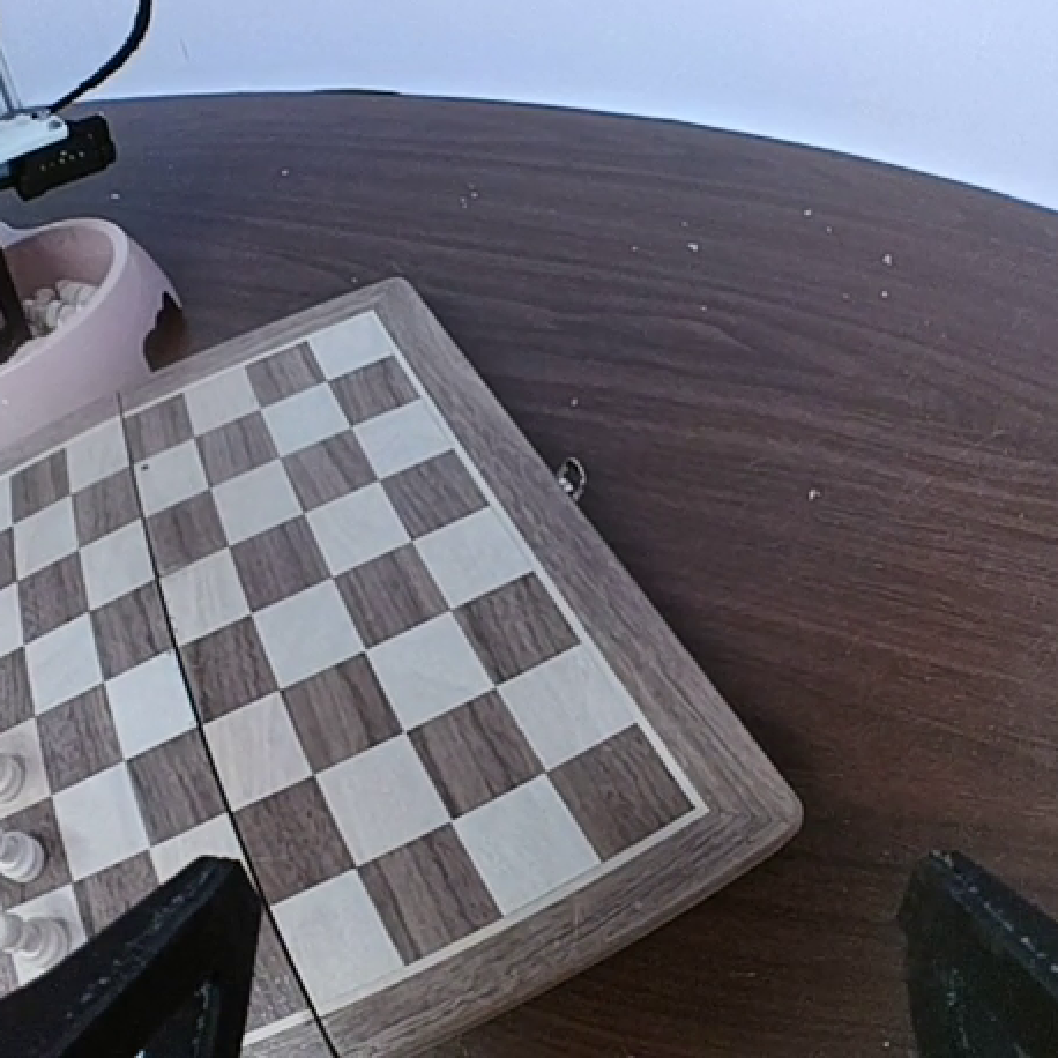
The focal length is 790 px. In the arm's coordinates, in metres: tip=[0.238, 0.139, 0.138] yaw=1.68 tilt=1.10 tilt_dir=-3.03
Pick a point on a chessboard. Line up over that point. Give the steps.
Chessboard: at (282, 613)
Going straight down, the gripper lands at: (590, 984)
Gap right in the picture ≈ -0.098 m
Gap up in the picture ≈ 0.109 m
Picture right, in the arm's axes = (cos(yaw), sin(yaw)) = (cos(1.68), sin(1.68)) = (-0.109, 0.994)
Picture up, in the arm's axes = (-sin(yaw), cos(yaw)) = (-0.994, -0.109)
Move = gap right × picture right + gap up × picture up = -0.098 × (-0.109, 0.994) + 0.109 × (-0.994, -0.109) = (-0.098, -0.109) m
Target = tip + move = (0.238, 0.139) + (-0.098, -0.109) = (0.140, 0.030) m
Length of the move = √((-0.098)² + (-0.109)²) = 0.147 m
Already lined up (within 0.02 m)? 0.147 ≥ 0.02, so no
